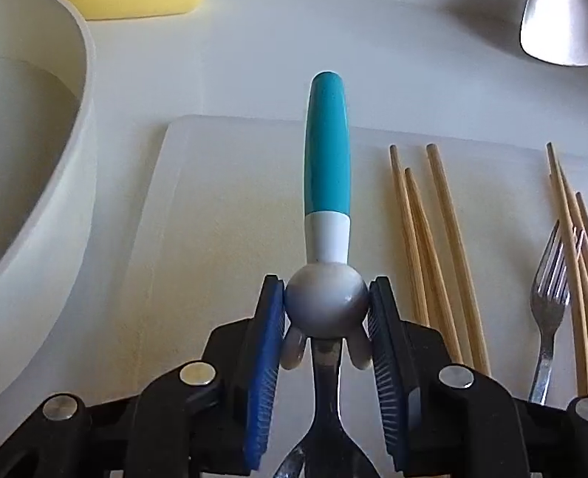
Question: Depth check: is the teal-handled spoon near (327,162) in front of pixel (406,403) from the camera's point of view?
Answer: nope

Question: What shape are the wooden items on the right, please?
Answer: Long, thin and straight, like sticks.

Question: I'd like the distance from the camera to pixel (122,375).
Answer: 17.3 centimetres

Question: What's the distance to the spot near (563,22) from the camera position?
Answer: 31.8 centimetres

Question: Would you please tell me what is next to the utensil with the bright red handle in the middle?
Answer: Sorry, that utensil's handle is teal and white, not red.

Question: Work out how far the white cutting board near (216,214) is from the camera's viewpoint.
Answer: 21.9 centimetres

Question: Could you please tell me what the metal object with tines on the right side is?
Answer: It's a fork.

